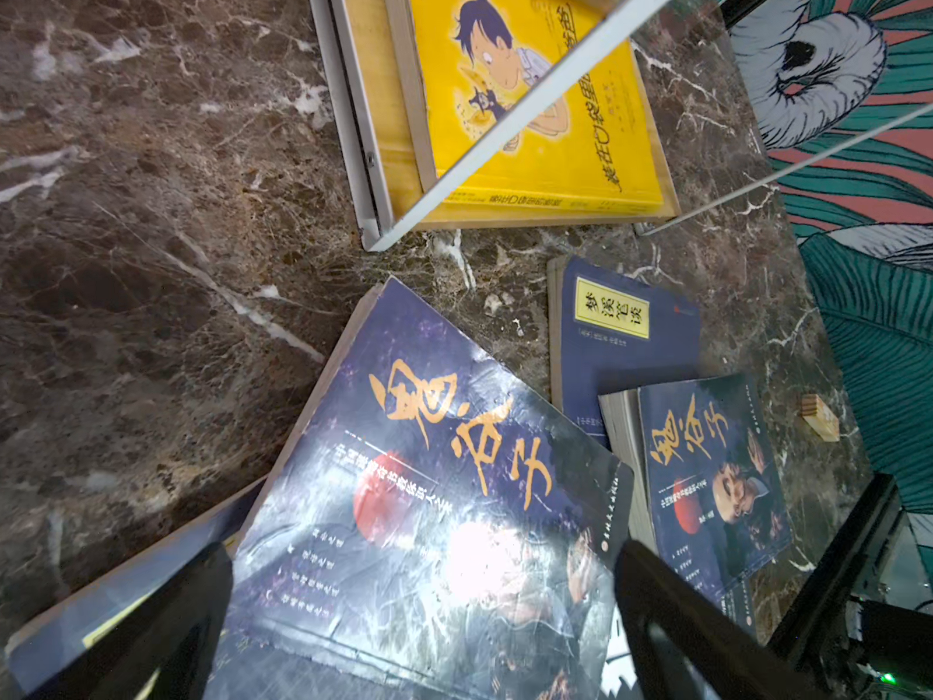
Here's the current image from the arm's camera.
Which has less clearance from the photo's top edge, the yellow label at (612, 310) or the yellow cartoon book at (476, 49)?
Answer:
The yellow cartoon book.
Viewing this photo upside down, on which side of the yellow label at (612, 310) does the navy book at (429, 548) appear: right or left?
Answer:
Right.
If a photographer sorted just the yellow label at (612, 310) and the navy book at (429, 548) into near and far layers, would the yellow label at (612, 310) go in the background or the foreground?
Answer:
The background.
Tapping the yellow label at (612, 310) on its left side as the camera sees it: will that move the yellow label at (612, 310) away from the navy book at (429, 548)?
Answer:
Yes.
